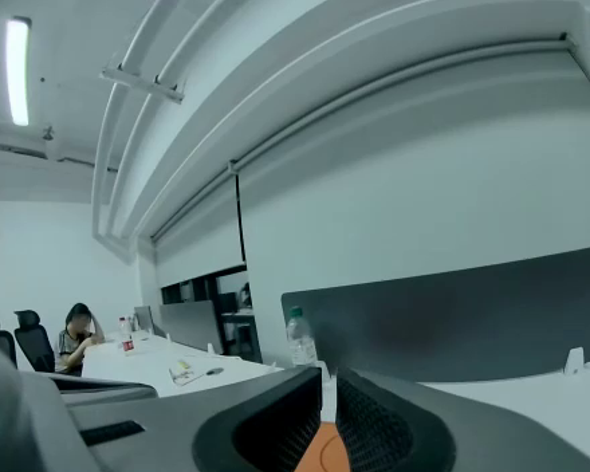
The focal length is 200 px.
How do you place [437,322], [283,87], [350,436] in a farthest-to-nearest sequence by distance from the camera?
[283,87] > [437,322] > [350,436]

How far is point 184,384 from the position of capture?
56.4 cm

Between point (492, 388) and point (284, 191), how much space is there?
103.7 centimetres

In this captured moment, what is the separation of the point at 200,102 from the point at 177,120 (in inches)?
13.51

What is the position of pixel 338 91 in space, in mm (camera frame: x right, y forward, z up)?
(169, 810, 643)

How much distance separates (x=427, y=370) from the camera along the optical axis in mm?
326

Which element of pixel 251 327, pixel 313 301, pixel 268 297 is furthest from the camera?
pixel 251 327

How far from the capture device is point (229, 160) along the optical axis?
1253mm

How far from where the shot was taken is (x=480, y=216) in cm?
47.2

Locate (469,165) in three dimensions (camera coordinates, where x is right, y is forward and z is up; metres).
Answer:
(0.543, 0.502, 0.251)

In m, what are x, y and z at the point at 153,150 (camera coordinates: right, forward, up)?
(-1.204, 1.567, 0.744)

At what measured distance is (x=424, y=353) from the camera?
334 mm

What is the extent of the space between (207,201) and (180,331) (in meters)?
0.92

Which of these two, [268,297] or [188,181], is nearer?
[268,297]

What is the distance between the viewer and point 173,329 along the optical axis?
1.17 meters

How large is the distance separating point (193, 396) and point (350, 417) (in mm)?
73

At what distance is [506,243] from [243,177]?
129.1 centimetres

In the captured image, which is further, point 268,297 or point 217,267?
point 217,267

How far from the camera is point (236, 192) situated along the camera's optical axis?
127.5cm

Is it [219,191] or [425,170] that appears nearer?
[425,170]

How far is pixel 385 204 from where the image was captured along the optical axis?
0.68 meters

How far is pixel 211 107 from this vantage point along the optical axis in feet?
3.46

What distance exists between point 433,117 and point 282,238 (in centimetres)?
80.7
